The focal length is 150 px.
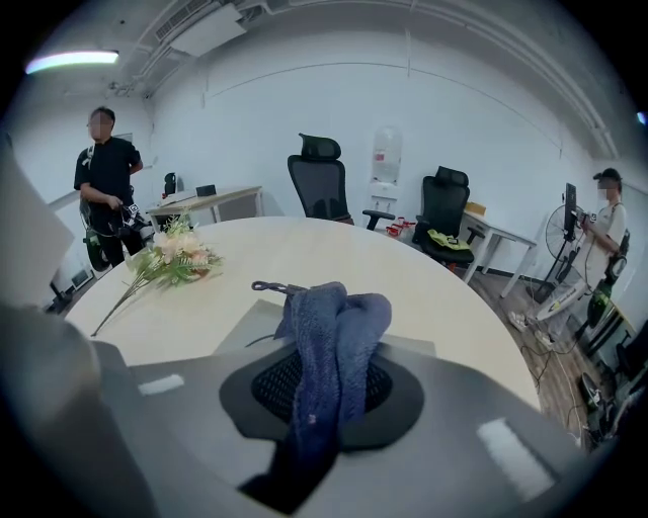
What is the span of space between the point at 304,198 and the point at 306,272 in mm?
683

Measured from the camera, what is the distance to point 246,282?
24.7cm

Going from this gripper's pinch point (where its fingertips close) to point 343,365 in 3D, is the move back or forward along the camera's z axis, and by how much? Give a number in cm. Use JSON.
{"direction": "back", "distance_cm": 4.0}

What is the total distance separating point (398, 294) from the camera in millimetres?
238

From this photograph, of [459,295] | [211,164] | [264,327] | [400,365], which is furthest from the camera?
[211,164]

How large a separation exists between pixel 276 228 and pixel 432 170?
1.70 meters

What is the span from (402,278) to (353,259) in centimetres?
10.9

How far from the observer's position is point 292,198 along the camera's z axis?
5.656 ft

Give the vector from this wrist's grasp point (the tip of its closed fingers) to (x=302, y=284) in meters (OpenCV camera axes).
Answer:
(-0.032, -0.007, 0.147)

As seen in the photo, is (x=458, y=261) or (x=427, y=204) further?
(x=427, y=204)

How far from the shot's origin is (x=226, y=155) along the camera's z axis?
1.58 metres

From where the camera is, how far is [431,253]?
1.13m

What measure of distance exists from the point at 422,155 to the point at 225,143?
7.746ft

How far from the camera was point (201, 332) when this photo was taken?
15.6 centimetres

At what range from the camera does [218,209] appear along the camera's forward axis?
79.25 inches

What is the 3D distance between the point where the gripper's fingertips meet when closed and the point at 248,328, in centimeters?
6.7

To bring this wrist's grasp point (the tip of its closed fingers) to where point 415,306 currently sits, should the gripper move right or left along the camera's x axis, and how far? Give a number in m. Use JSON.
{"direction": "right", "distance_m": 0.151}

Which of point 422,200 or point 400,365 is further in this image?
point 422,200

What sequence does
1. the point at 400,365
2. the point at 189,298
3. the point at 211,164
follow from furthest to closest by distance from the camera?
the point at 211,164
the point at 189,298
the point at 400,365

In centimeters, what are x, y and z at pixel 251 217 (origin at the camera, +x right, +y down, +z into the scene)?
(-101.2, -55.8, 193.9)

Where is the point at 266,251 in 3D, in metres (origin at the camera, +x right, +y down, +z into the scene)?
(-0.136, -0.014, 0.342)

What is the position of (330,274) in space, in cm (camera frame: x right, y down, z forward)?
(1.0, 3.2, 28.0)

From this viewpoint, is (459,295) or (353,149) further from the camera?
(353,149)

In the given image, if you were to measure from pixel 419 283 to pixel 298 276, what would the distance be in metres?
0.23

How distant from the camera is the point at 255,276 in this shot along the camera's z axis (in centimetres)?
26.3

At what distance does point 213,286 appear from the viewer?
23.0 cm

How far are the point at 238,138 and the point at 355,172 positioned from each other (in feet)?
5.01
